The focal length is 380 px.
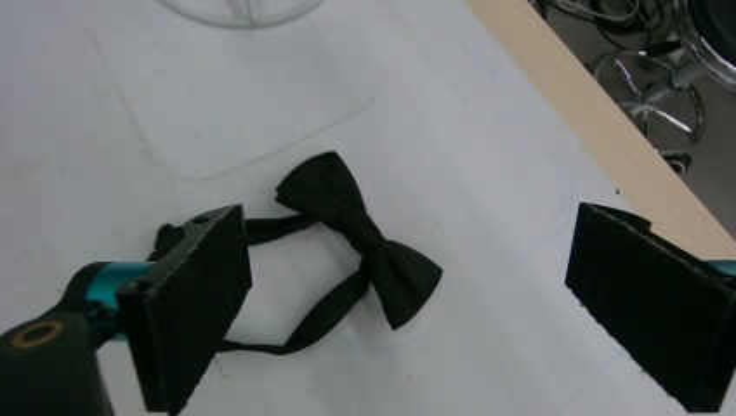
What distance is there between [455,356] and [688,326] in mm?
145

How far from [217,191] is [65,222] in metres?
0.075

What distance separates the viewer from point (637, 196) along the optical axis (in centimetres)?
27.0

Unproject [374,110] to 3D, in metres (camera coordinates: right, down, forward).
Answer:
(0.003, -0.062, 0.240)

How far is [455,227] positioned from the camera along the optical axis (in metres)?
0.221

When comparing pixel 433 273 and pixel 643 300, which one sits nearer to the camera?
pixel 643 300

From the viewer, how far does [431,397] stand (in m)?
0.189

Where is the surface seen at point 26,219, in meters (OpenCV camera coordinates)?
(-0.171, 0.006, 0.188)

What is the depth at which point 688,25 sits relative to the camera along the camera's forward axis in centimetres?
71.0

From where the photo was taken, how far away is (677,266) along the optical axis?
67 millimetres

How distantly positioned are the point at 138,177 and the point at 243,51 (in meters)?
0.102

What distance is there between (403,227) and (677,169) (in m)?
1.149

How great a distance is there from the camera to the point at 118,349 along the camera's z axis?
0.175m

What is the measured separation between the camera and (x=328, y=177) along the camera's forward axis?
20.2cm

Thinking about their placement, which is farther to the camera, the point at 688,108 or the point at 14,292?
the point at 688,108

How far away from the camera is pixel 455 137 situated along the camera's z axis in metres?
0.242

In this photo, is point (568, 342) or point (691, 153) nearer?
point (568, 342)

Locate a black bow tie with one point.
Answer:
[360, 234]
